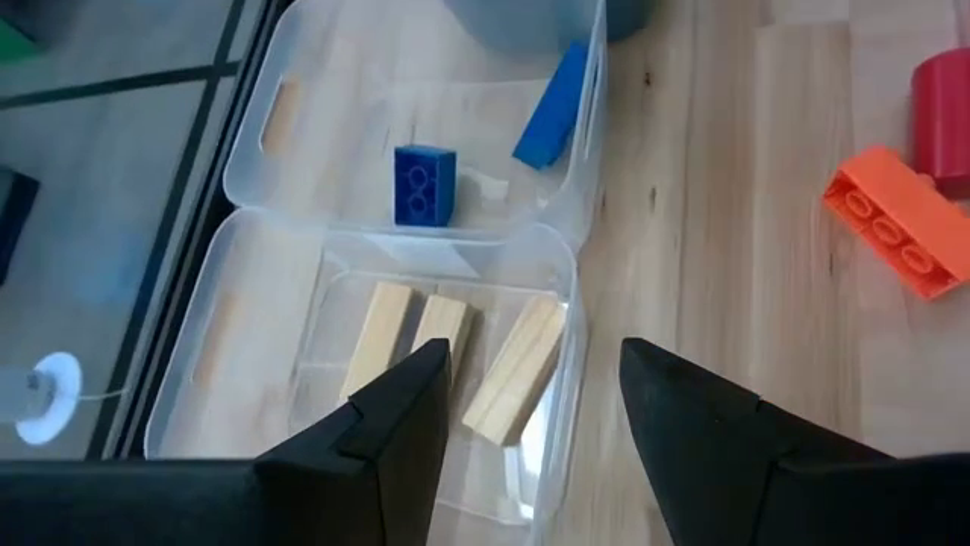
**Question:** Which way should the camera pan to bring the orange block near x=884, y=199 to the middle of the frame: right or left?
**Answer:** right

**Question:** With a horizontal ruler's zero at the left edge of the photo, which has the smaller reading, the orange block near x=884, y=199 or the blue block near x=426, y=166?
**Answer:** the blue block

